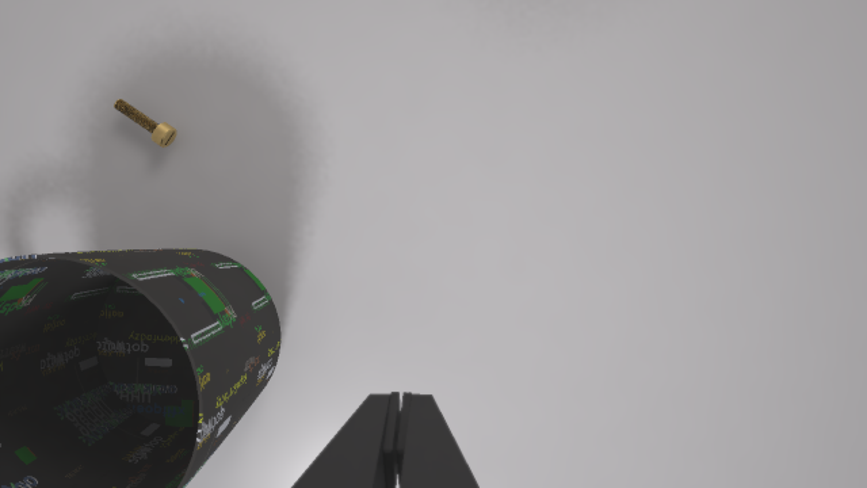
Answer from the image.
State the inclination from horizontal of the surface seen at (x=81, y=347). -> 88°
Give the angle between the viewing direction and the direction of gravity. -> 3°
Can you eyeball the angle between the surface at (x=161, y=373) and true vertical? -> 90°
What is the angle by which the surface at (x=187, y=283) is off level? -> 89°
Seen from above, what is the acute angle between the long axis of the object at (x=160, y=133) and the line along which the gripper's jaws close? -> 35°
